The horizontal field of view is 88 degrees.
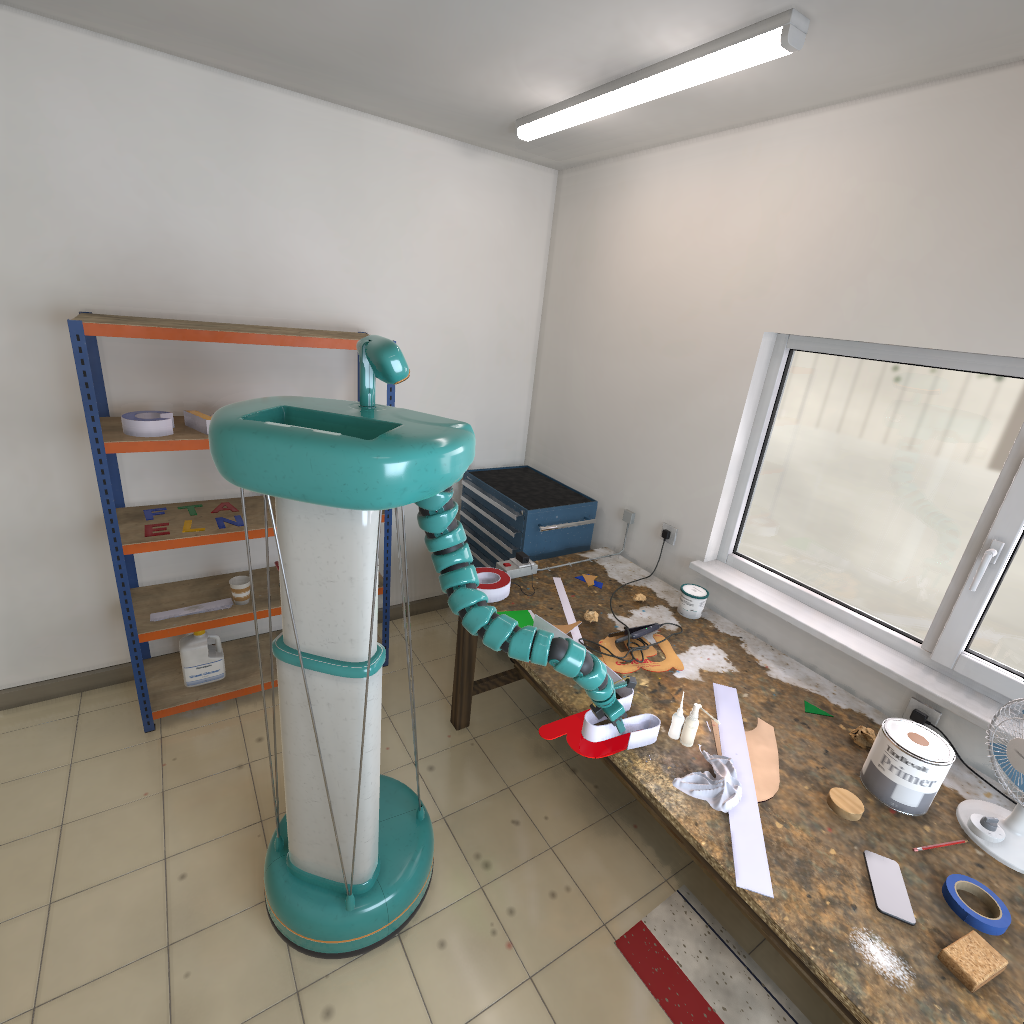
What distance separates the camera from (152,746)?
2.224 meters

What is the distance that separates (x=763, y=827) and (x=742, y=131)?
7.562 ft

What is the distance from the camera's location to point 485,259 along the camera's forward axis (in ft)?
9.126

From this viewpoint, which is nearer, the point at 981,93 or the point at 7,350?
the point at 981,93

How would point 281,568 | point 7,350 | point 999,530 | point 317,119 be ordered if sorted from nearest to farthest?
1. point 281,568
2. point 999,530
3. point 7,350
4. point 317,119

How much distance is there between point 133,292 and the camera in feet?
6.762

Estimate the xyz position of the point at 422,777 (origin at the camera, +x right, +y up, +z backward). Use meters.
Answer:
(-0.379, -1.124, -2.220)

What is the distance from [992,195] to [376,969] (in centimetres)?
279.5

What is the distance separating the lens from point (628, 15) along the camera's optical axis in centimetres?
133.0

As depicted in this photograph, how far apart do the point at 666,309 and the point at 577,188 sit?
93.2 cm

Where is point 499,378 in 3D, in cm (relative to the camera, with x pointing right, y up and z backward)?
(-7.4, 78.5, -308.5)

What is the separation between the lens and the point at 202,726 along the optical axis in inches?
92.60

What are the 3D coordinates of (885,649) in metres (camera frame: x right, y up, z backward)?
(1.280, -0.471, -1.796)

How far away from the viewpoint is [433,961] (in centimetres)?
160.5

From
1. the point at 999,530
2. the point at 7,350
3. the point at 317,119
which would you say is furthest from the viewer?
the point at 317,119

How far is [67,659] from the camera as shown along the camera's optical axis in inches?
94.24

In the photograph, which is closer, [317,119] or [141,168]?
[141,168]

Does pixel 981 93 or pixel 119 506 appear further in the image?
pixel 119 506

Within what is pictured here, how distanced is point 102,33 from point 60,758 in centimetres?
267.7

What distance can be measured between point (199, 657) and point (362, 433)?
1.808 m

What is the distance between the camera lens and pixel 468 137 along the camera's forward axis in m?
2.438

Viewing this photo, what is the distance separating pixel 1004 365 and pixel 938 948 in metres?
1.466

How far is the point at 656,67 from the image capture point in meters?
1.552
